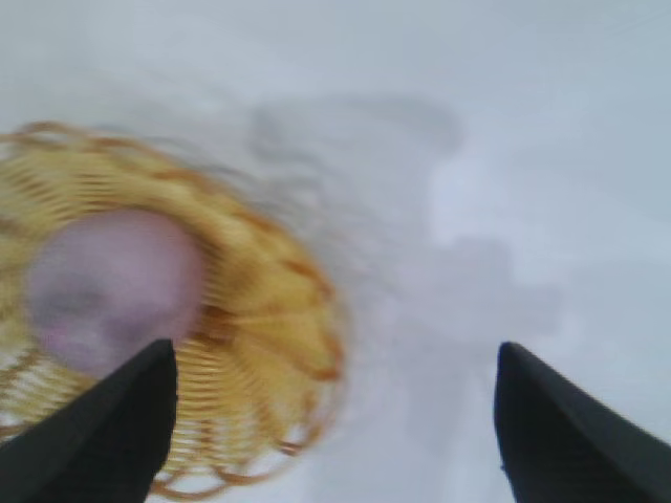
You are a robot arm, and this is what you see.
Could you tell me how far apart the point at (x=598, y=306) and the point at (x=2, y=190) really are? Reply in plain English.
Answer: A string stretched from the point at (x=598, y=306) to the point at (x=2, y=190) would measure 26.0 centimetres.
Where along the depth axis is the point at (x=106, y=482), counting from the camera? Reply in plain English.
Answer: The point at (x=106, y=482) appears at a camera distance of 8.1 centimetres.
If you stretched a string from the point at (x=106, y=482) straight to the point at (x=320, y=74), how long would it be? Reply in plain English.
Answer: From the point at (x=106, y=482) to the point at (x=320, y=74) it is 19.2 centimetres.
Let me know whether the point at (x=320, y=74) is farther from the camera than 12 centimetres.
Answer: yes
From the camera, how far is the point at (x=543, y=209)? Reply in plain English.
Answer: The camera's distance to the point at (x=543, y=209) comes out to 23.9 centimetres.
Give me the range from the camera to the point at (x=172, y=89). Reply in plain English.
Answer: From the lens, the point at (x=172, y=89) is about 23.9 centimetres away.
